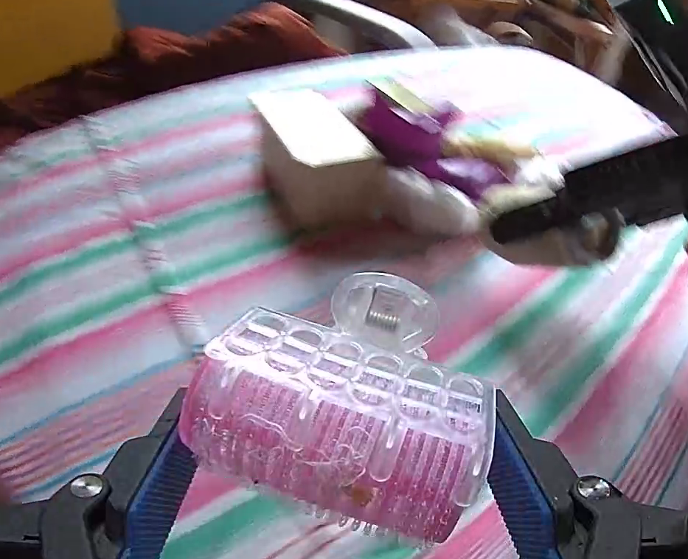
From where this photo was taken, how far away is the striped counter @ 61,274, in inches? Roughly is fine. It's 9 inches away.
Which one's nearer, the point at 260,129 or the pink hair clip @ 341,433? The pink hair clip @ 341,433 is closest.
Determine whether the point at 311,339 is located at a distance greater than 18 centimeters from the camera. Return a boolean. False
